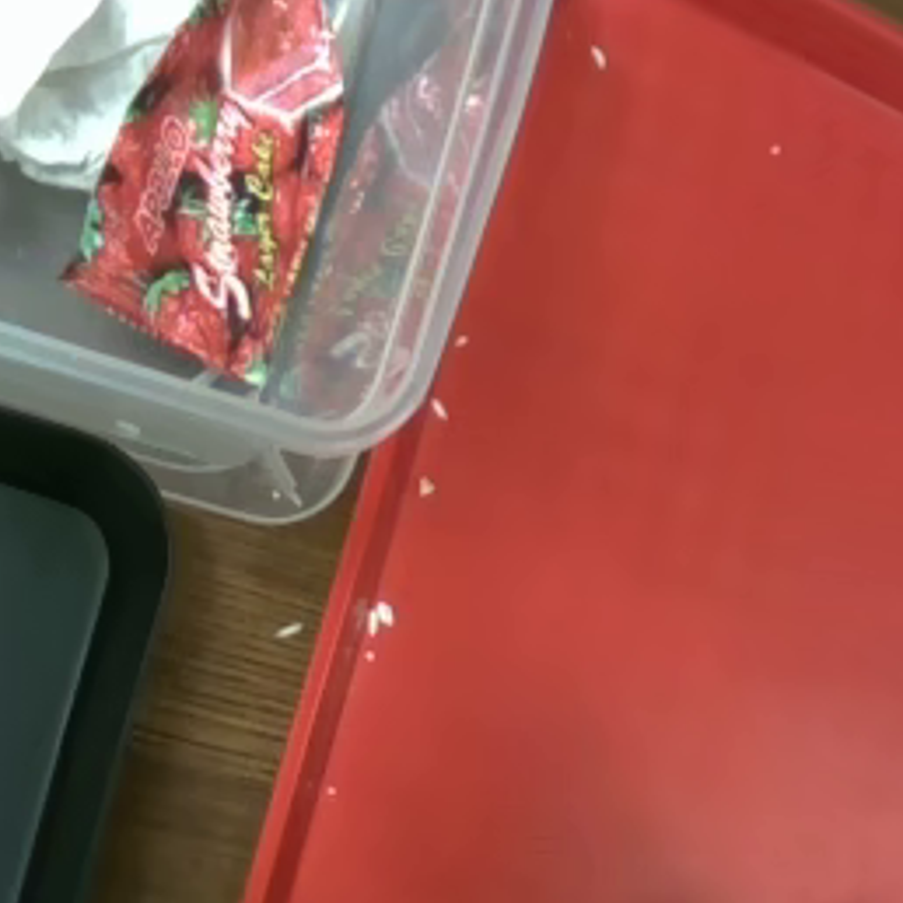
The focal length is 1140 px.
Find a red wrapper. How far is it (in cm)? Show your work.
Location: (222, 159)
Opposite edges: (126, 118), (323, 189)
Size in pixels = √((323 - 126)² + (189 - 118)²) = 209 px
Actual size ≈ 5.1 cm
Distance from the camera = focal length × actual size / size in pixels = 1140 × 5.1 / 209 = 27.8 cm
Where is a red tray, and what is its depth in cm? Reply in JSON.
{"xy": [803, 526], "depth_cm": 33.7}
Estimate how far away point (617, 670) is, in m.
0.32
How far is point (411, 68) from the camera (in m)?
0.25
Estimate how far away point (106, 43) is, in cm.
24.9
